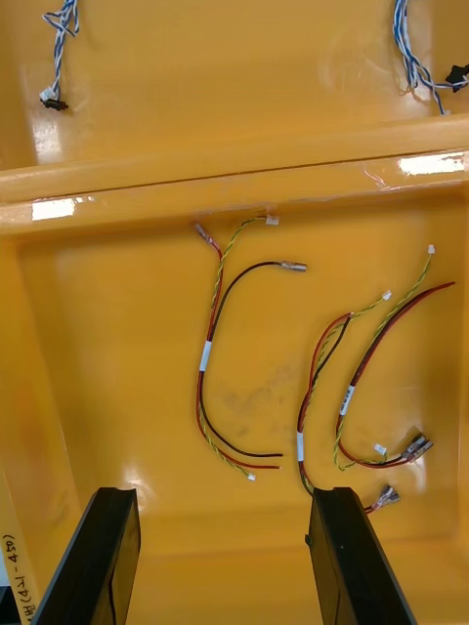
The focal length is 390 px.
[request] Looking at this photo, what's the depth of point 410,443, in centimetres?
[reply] 29.0 cm
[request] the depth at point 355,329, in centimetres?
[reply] 27.1 cm
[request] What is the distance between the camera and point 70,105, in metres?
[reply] 0.239 m
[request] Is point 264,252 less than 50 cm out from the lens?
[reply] Yes
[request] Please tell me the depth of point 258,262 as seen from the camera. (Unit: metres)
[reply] 0.260 m
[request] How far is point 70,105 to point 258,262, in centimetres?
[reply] 15.4 cm
